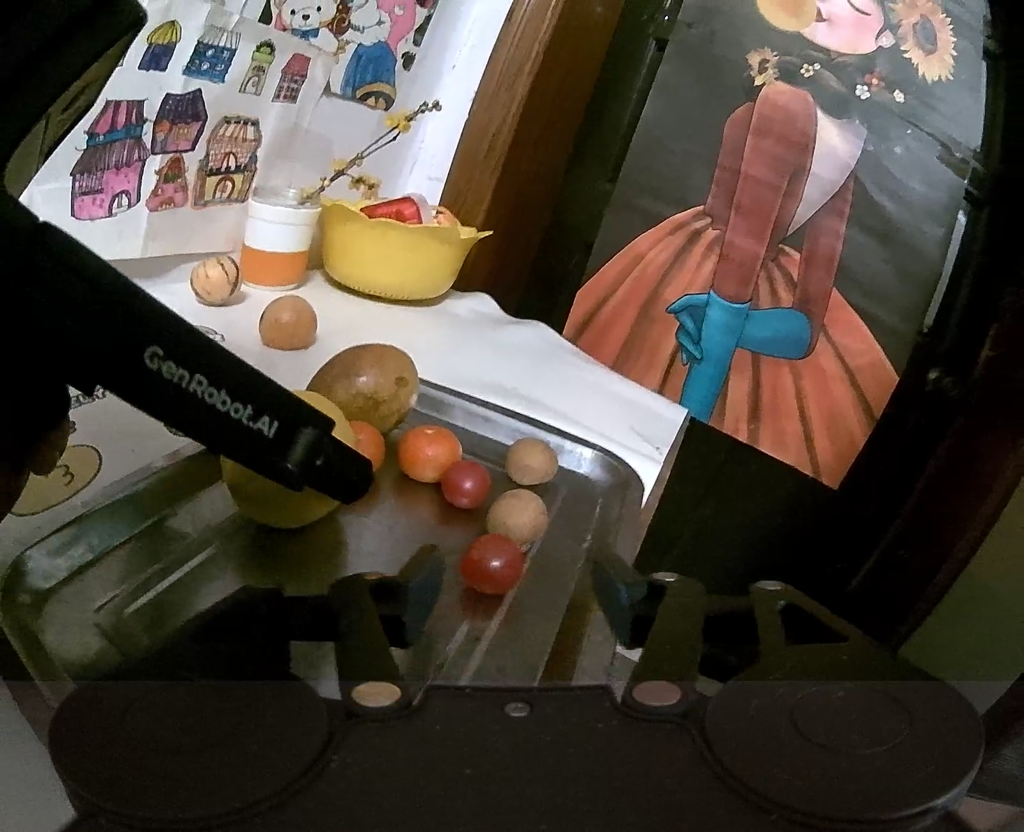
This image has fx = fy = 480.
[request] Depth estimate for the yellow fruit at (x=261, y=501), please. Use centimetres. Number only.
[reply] 16.2
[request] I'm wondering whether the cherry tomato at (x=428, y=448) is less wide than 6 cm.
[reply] Yes
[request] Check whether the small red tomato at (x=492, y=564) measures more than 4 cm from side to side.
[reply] No
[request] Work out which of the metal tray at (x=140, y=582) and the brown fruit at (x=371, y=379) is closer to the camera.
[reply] metal tray
